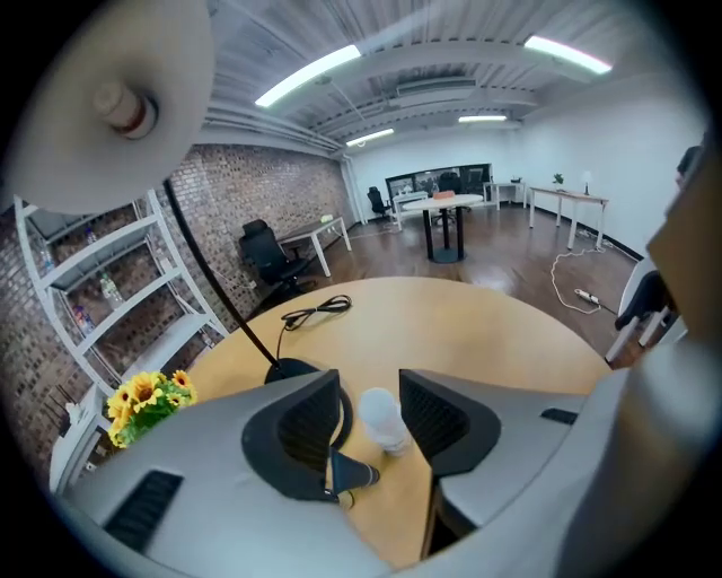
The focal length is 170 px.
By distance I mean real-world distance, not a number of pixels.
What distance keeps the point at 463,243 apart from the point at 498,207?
3.719m

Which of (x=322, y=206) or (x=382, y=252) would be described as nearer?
(x=382, y=252)

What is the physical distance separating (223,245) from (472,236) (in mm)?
3856

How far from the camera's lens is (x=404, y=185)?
485.4 centimetres

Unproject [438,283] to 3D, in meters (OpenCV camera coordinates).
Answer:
(0.207, 0.001, 0.461)

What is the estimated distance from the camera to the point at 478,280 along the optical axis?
1.661 m

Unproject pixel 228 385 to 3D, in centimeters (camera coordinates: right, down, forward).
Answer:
(-32.1, 23.9, 30.0)

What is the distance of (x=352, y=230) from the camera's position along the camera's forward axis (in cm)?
529.3

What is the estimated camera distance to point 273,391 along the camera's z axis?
6.8 centimetres

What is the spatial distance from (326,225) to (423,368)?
2664mm

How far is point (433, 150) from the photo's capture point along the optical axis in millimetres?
4091

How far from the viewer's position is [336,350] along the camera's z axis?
347mm

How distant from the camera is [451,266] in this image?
2041 millimetres

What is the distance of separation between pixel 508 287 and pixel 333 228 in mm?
4150

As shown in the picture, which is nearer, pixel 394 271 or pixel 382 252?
pixel 394 271

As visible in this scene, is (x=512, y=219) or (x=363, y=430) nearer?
(x=363, y=430)

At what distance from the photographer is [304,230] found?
2.653 meters

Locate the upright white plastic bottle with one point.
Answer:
(384, 420)
